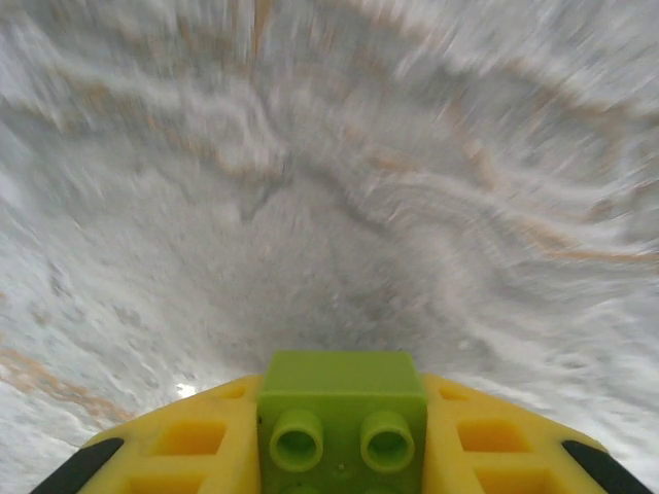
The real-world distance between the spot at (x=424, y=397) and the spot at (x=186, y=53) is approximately 10 cm.
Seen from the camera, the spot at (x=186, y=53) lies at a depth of 11 cm.
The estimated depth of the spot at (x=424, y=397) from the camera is 7 cm.
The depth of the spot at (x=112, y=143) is 11 cm.
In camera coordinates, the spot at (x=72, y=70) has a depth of 10 cm.
